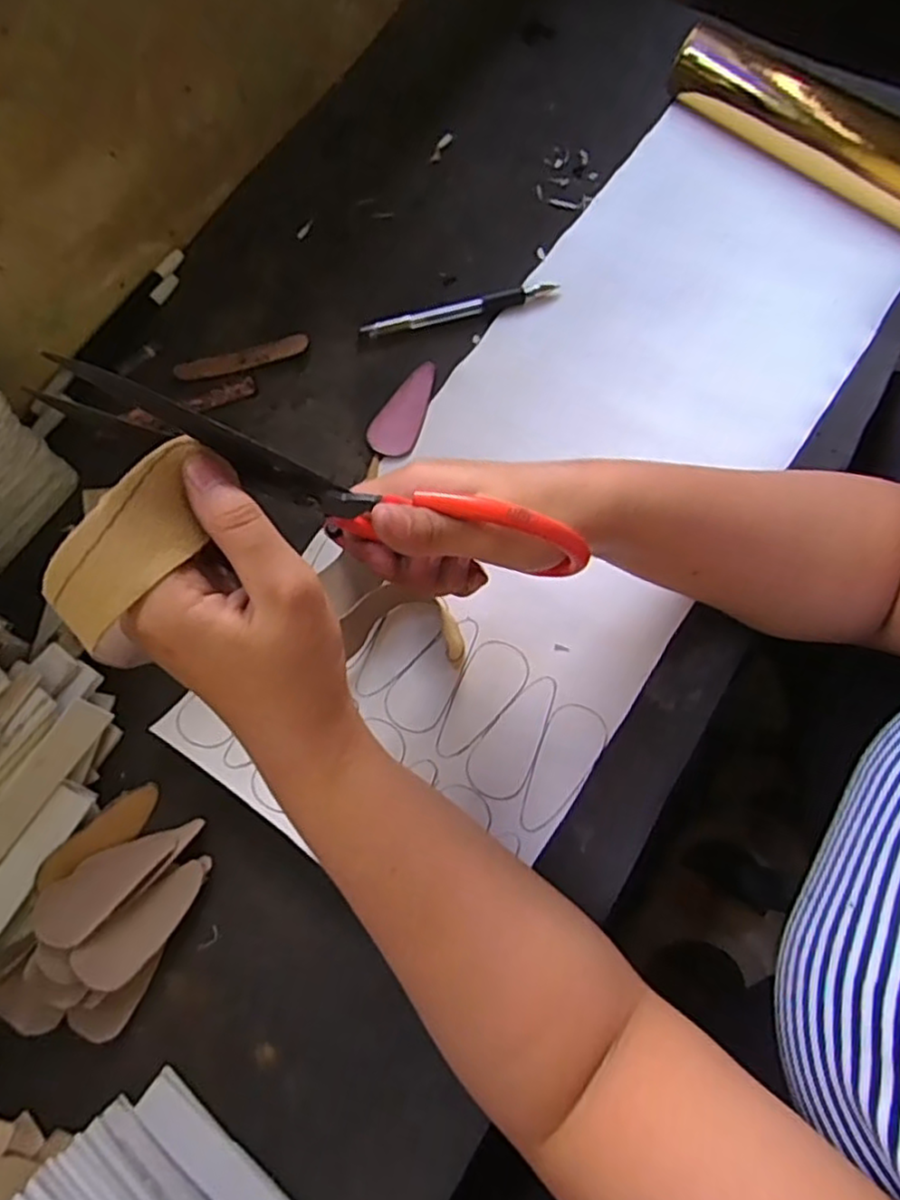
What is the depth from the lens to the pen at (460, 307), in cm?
45.4
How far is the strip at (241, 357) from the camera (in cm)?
44.7
